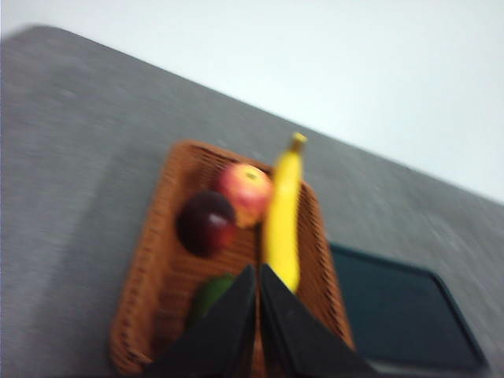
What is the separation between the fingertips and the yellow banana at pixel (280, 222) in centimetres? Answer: around 29.0 centimetres
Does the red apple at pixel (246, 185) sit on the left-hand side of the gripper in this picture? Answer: yes
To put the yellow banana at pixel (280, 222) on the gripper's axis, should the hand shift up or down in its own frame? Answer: down
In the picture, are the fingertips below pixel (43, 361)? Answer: no
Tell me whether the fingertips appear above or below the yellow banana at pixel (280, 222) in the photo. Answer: below
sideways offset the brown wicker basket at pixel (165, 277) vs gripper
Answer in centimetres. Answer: left: 8.9 centimetres
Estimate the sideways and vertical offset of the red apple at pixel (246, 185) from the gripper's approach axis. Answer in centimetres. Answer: left: 1.4 centimetres / down: 6.5 centimetres
